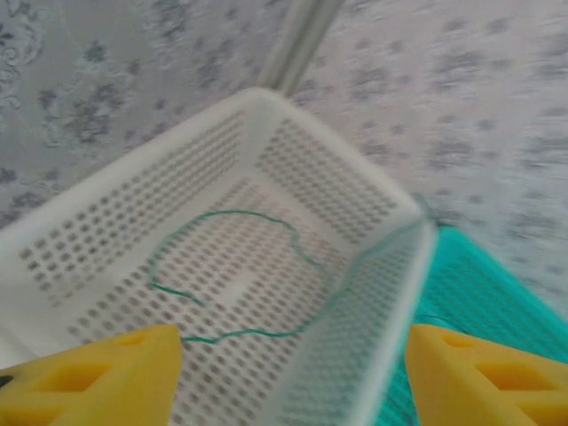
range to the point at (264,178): 45.2 centimetres
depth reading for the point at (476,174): 36.7 centimetres
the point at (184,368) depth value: 30.5 centimetres
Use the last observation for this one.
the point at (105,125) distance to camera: 23.4 centimetres
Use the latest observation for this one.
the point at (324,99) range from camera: 41.4 centimetres
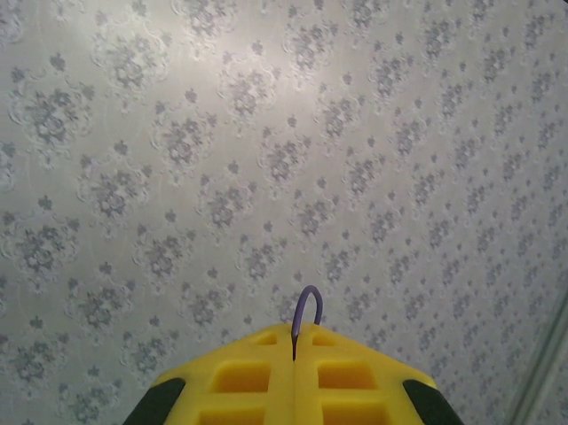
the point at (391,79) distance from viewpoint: 44.1 centimetres
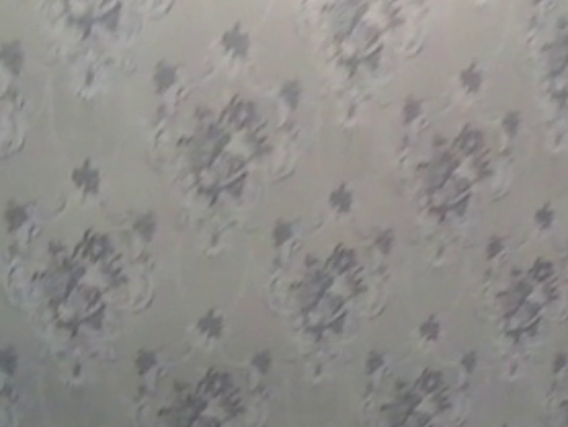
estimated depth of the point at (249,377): 40.0 centimetres
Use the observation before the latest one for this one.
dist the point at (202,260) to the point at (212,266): 1.5 centimetres
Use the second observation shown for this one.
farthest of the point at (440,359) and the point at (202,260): The point at (440,359)
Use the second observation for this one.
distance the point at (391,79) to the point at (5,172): 43.0 centimetres
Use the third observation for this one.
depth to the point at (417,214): 40.6 centimetres
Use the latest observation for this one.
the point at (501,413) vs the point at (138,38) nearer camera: The point at (138,38)
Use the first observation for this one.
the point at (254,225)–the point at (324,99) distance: 17.0 centimetres
